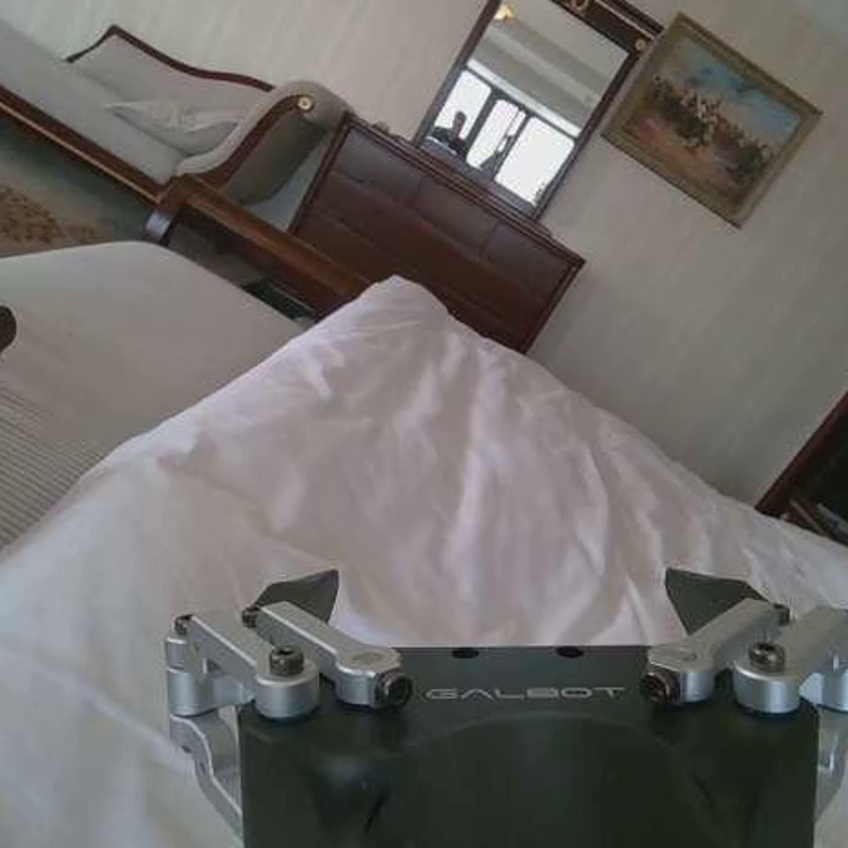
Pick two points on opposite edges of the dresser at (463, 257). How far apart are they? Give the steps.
Actual size ≈ 112.5 cm
Edge pixels: (319, 169), (549, 310)
Apparent size = √((549 - 319)² + (310 - 169)²) = 270 px
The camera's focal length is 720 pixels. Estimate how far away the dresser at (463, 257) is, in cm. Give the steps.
Distance from the camera = focal length · actual size / apparent size = 720 · 112.5 / 270 = 300.0 cm
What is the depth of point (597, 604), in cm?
71.2
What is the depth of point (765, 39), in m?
3.174
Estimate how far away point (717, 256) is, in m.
3.460
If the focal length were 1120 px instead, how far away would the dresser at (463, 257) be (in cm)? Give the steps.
Distance from the camera = focal length · actual size / apparent size = 1120 · 112.5 / 270 = 466.7 cm
